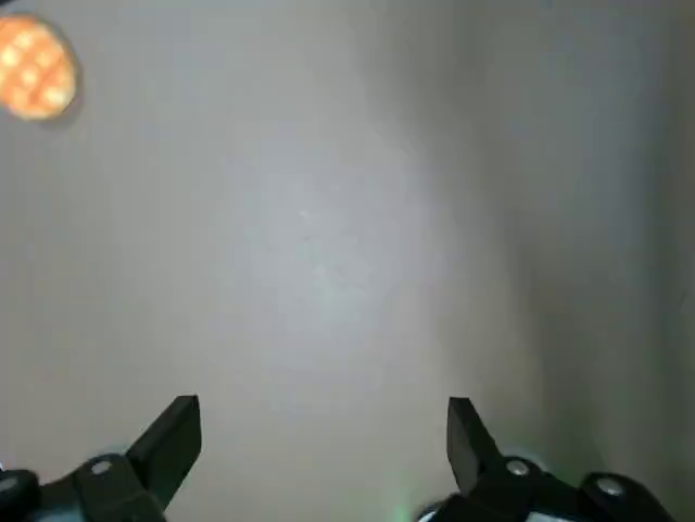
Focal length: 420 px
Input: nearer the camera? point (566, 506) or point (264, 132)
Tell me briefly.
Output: Point (566, 506) is in front.
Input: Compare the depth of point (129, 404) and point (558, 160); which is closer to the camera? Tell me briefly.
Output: Point (558, 160) is closer.
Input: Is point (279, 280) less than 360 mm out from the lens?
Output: No.
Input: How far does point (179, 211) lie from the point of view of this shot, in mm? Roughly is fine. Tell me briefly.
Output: It's roughly 526 mm from the lens.
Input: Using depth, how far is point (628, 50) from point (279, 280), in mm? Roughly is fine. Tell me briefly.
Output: Looks like 476 mm.
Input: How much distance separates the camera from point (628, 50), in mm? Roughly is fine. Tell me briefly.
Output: Close to 450 mm.
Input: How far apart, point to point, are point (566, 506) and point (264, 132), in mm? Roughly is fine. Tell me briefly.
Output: Roughly 475 mm.
